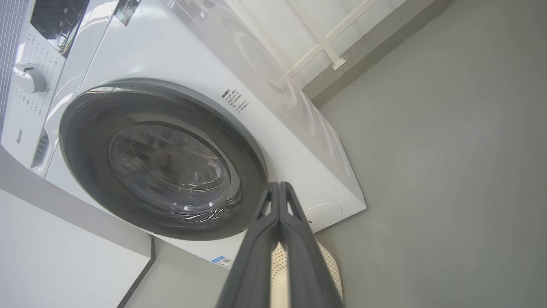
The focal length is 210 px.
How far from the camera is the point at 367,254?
534 millimetres

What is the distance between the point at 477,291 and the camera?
35.0 cm

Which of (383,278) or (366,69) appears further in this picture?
(366,69)

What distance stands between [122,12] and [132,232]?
6.611 ft

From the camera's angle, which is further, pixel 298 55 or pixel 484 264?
pixel 298 55

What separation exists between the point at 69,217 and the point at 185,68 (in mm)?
1805

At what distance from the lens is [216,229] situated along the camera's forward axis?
0.607 meters

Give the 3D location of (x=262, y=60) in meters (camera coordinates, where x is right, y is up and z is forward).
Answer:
(-0.029, 0.316, 0.591)

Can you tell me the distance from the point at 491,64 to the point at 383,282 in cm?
70.6

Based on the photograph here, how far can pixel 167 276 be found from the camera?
1.352 metres

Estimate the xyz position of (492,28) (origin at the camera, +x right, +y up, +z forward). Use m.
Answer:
(0.739, 0.480, 0.650)

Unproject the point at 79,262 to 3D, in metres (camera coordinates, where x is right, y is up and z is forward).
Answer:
(-1.428, -0.673, 1.499)

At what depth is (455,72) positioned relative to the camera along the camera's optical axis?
667 millimetres

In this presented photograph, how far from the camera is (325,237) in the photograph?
65.8cm

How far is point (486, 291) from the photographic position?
13.44 inches

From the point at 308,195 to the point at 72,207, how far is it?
1965 millimetres

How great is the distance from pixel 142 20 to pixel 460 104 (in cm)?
79.7

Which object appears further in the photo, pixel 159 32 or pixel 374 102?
pixel 374 102

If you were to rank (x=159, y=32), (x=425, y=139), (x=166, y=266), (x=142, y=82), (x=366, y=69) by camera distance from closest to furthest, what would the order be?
1. (x=159, y=32)
2. (x=142, y=82)
3. (x=425, y=139)
4. (x=366, y=69)
5. (x=166, y=266)

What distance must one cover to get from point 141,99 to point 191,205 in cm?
34.8

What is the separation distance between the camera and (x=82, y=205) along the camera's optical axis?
1.663m

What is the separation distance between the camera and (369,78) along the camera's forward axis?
1020 mm

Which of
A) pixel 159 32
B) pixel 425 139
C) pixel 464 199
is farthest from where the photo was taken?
pixel 425 139
